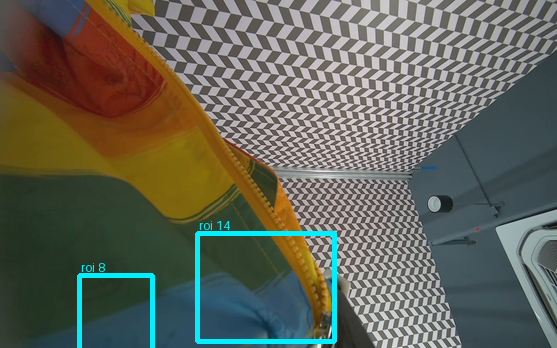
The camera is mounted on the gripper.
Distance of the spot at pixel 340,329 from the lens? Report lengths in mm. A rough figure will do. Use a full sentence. As far as I can tell, the spot at pixel 340,329 is 72 millimetres from the camera.
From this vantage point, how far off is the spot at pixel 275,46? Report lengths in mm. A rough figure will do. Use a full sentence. From where the picture was taken, the spot at pixel 275,46 is about 424 millimetres away.
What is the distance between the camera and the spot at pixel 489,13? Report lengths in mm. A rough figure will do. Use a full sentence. The spot at pixel 489,13 has a depth from the camera of 405 millimetres.
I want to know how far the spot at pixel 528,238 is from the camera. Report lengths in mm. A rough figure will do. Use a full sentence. Looking through the camera, the spot at pixel 528,238 is about 1230 millimetres away.
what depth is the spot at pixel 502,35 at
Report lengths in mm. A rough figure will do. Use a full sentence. Along the camera's viewing axis, the spot at pixel 502,35 is 440 millimetres out.
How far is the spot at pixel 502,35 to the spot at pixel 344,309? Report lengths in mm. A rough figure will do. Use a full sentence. The distance separating the spot at pixel 502,35 and the spot at pixel 344,309 is roughly 680 millimetres.
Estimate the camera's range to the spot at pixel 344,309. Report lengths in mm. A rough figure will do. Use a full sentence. Relative to the camera, the spot at pixel 344,309 sits at a depth of 79 millimetres.
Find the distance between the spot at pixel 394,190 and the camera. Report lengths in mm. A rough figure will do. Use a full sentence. The range from the camera to the spot at pixel 394,190 is 877 millimetres.
